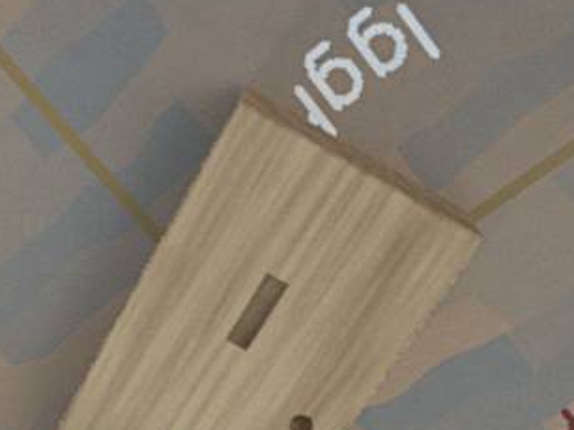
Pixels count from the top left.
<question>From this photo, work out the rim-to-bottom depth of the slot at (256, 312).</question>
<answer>0.004 meters</answer>
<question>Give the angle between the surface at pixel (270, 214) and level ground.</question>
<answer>0 degrees</answer>
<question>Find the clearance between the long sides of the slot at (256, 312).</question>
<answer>0.004 meters</answer>
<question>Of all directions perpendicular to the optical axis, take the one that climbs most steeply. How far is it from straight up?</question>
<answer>73 degrees</answer>
